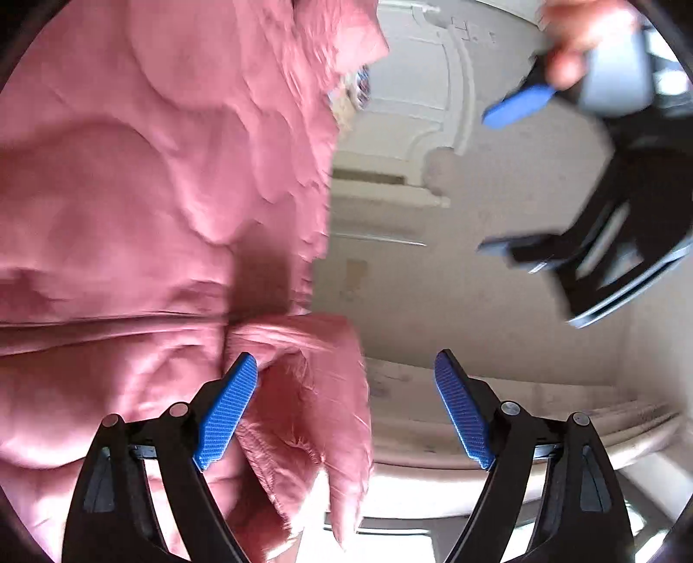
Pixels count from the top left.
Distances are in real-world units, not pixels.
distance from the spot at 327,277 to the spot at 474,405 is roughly one hundred eight centimetres
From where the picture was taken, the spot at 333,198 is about one hundred eleven centimetres away.
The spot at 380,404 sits seventy-six centimetres from the camera.
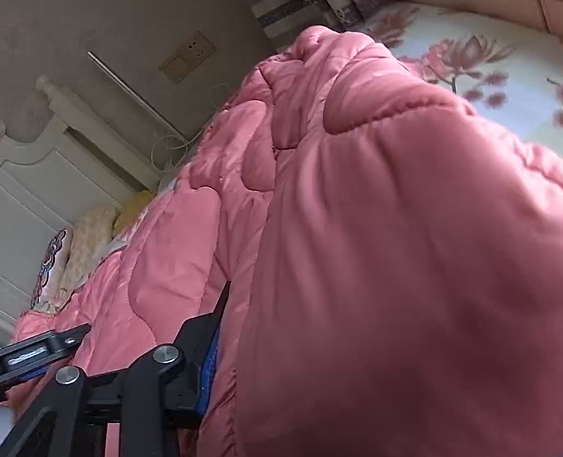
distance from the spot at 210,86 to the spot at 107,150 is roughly forty-one centimetres
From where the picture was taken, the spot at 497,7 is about eighteen centimetres away.
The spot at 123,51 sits eighty-six centimetres from the camera.
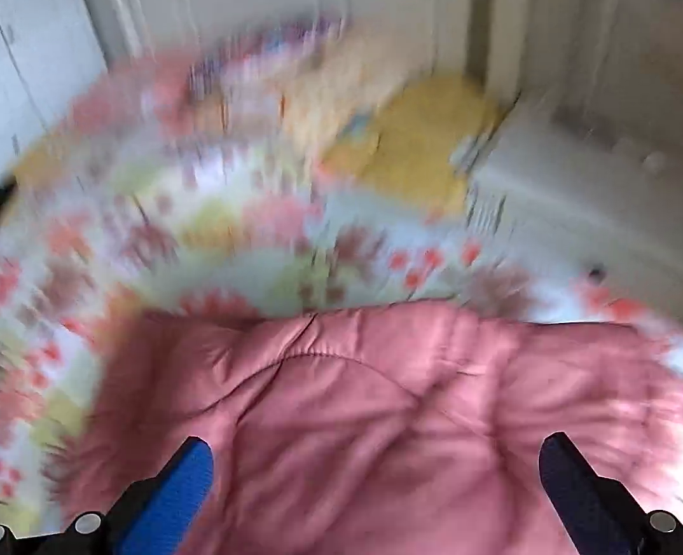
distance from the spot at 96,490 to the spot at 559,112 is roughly ninety-two centimetres
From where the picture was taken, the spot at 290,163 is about thirty-nine centimetres away.
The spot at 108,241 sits thirty-two centimetres from the camera.
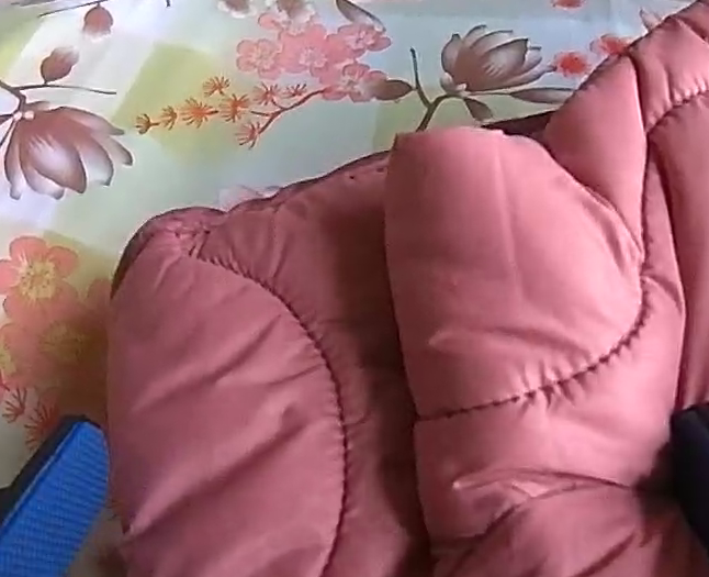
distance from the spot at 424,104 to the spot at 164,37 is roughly twelve centimetres
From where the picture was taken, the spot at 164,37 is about twenty-eight centimetres away.
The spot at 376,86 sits twenty-eight centimetres from the camera.
